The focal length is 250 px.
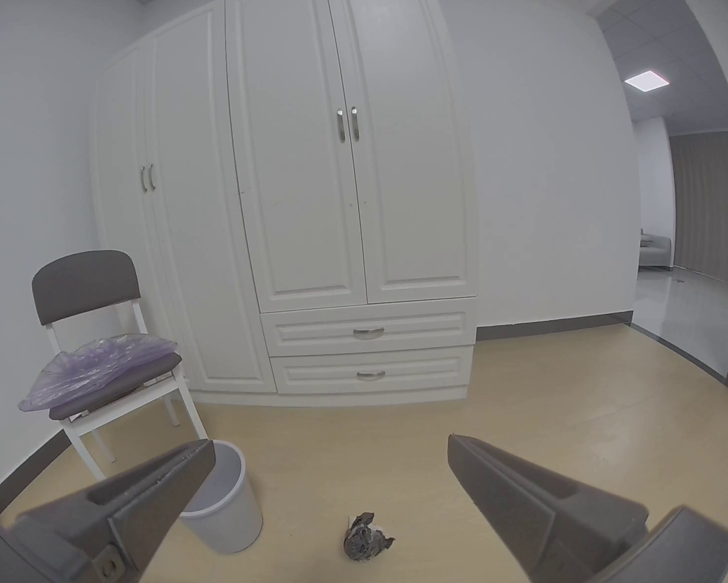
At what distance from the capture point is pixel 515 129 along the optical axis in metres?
1.254

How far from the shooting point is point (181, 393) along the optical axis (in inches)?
22.69

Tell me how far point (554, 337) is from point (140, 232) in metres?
2.325

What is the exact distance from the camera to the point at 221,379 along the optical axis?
965 mm

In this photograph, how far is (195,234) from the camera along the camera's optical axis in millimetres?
816

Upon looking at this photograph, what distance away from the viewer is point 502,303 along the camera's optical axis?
148.9cm

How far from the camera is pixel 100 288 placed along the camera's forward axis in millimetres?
593

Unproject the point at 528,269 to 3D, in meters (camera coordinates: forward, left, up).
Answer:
(1.433, -0.998, 0.148)

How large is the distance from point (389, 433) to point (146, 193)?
4.381 feet

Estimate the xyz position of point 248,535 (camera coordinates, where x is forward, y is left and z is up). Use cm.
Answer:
(40.4, 25.8, -58.3)

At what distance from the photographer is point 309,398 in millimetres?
992

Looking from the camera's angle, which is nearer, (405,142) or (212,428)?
(405,142)

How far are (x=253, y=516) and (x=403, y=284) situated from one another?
2.678 ft

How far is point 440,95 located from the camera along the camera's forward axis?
72.6 centimetres

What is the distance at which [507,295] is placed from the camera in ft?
4.839

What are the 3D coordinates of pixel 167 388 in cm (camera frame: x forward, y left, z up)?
(54.3, 54.1, -26.5)

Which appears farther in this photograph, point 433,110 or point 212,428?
point 212,428

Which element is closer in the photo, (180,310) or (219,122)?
(219,122)

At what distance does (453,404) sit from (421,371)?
0.704 ft

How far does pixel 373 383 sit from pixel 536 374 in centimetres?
83.6

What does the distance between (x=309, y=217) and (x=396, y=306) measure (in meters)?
0.421
